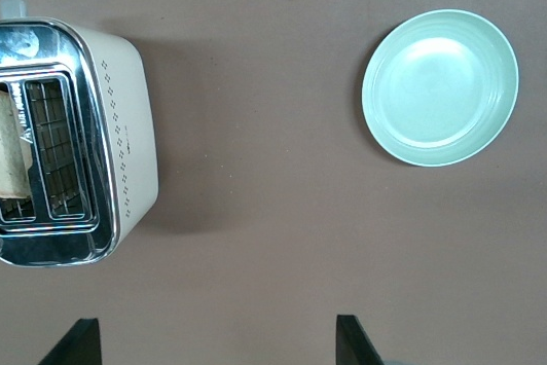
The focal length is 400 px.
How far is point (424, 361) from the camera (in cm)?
63.8
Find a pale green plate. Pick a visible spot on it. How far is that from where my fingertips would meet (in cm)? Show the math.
Where the fingertips would meet: at (221, 325), depth ≈ 16.4 cm
Pale green plate: at (440, 85), depth ≈ 53.0 cm
Forward = object depth - fingertip depth = 53.0 - 16.4 = 36.6 cm
Right of the fingertips ≈ 27.0 cm
Down from the fingertips ≈ -18.1 cm
Total distance = sqrt(forward^2 + right^2 + down^2) = sqrt(36.6^2 + 27.0^2 + (-18.1)^2) = 49.0 cm
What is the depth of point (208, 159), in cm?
57.2
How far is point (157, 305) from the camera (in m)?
0.64
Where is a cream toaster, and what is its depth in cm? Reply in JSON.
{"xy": [125, 141], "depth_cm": 43.7}
